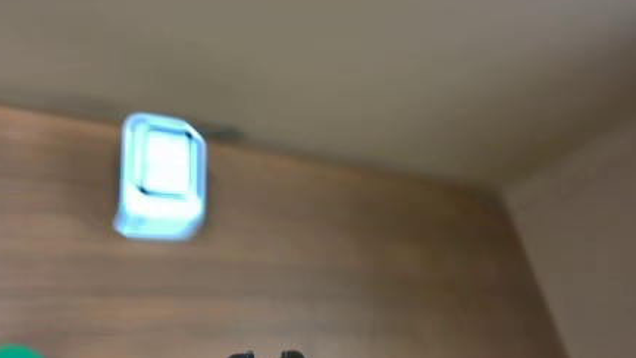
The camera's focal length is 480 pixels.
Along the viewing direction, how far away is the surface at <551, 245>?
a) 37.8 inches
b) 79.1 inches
a
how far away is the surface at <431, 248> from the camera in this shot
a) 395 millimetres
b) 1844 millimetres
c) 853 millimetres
c
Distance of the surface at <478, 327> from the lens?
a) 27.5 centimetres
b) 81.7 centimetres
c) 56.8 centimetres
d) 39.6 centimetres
b
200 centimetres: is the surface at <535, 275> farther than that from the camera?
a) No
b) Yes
a
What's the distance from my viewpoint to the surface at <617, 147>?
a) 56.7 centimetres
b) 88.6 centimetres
b
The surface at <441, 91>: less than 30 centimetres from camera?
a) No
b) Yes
a
